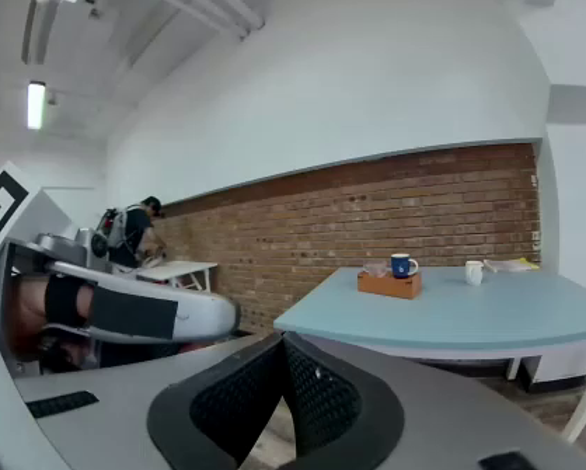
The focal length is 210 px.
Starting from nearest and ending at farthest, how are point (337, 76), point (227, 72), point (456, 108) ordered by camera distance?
point (456, 108) < point (337, 76) < point (227, 72)

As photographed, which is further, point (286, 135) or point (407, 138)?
point (286, 135)

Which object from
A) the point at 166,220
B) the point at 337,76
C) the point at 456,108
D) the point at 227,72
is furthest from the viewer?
the point at 166,220

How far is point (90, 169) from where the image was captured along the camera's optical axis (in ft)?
9.886

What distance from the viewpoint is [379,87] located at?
103.6 centimetres

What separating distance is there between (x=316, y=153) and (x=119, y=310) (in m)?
1.322

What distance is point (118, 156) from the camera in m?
2.908

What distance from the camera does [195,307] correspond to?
10.0 centimetres

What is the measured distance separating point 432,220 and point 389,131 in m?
0.560

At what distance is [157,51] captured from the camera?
164.1cm

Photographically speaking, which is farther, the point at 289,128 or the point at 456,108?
the point at 289,128

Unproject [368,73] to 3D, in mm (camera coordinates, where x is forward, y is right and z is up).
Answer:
(1052, 455, 954)

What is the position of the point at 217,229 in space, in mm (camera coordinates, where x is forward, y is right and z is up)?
(1934, -707, 52)

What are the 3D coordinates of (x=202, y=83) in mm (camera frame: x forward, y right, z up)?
(1724, -877, 1498)

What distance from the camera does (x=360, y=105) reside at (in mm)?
1100

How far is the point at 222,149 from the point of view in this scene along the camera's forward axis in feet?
5.396

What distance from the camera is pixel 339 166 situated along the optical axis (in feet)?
4.383

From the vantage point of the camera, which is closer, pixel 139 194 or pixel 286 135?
pixel 286 135

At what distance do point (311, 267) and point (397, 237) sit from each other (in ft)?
1.992

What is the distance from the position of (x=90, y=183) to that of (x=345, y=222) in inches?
182.08

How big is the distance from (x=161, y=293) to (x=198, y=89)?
2.391 m

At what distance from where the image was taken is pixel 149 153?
2.294 meters

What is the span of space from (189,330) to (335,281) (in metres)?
1.065
